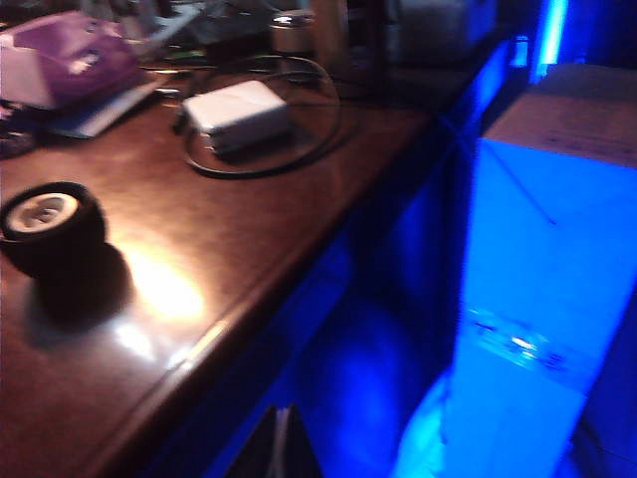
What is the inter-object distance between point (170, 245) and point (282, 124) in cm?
16.9

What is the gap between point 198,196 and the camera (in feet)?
1.19

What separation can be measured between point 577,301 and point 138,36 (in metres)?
0.68

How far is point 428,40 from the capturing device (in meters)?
0.51

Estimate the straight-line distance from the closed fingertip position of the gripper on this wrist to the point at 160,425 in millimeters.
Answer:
141

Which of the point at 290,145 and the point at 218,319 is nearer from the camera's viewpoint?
the point at 218,319

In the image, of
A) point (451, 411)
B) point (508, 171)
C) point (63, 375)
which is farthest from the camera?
point (451, 411)

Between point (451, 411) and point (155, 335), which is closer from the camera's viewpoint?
point (155, 335)

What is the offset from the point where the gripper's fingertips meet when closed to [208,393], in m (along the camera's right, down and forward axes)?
(-0.049, 0.042, 0.133)

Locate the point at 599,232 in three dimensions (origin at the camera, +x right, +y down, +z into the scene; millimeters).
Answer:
(184, -3, 304)

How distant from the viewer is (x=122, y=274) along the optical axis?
296mm

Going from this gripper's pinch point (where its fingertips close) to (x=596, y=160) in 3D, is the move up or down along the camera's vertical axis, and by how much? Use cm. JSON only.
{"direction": "up", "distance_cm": 8.5}

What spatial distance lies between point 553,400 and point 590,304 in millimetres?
122

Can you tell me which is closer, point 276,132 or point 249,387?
point 249,387

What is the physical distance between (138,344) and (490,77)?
1.611 ft

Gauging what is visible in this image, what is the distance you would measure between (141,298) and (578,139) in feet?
0.98

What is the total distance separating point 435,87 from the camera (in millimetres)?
474

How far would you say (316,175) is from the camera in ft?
1.20

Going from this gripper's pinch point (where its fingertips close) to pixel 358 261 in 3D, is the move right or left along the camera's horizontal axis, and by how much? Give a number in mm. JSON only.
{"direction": "right", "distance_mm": 35}

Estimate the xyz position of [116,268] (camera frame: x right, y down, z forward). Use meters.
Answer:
(-0.137, 0.020, 0.301)

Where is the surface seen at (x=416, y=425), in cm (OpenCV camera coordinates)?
(17.2, 35.1, 84.9)

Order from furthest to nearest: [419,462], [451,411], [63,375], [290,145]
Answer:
[419,462] > [451,411] > [290,145] > [63,375]

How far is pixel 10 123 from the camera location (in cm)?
50.9

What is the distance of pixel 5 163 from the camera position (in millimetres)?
455

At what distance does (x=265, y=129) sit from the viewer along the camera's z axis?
0.42 m

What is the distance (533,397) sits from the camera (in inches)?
16.67

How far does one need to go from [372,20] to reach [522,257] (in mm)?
265
